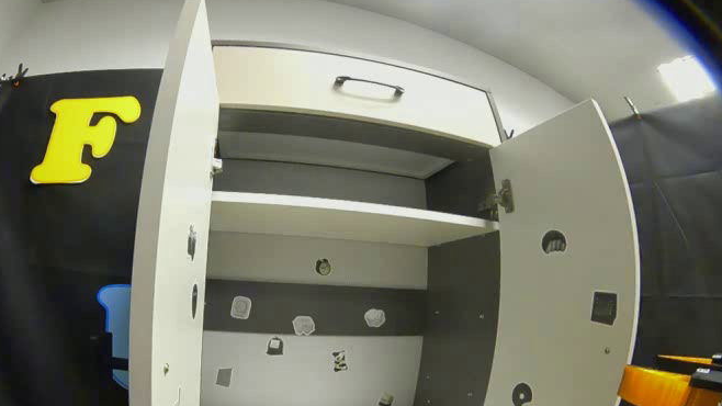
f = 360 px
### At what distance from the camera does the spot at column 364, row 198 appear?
25.5 centimetres

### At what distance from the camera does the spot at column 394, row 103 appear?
19.2 centimetres

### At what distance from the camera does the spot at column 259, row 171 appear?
23.5 centimetres

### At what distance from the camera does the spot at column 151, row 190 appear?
7.2 centimetres

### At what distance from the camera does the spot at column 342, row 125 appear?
18.9 centimetres

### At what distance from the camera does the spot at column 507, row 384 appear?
14.9 centimetres

